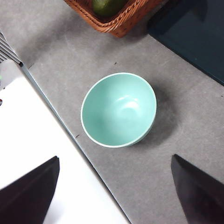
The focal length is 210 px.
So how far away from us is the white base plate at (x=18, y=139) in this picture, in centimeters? Approximately 43.2 cm
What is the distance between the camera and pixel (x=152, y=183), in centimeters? Approximately 31.4 cm
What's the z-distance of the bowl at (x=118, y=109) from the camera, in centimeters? Approximately 37.1 cm
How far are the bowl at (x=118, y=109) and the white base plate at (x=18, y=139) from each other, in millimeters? Approximately 219 mm
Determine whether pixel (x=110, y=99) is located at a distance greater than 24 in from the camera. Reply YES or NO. NO
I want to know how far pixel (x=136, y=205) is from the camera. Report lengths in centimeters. Approximately 31.2 cm
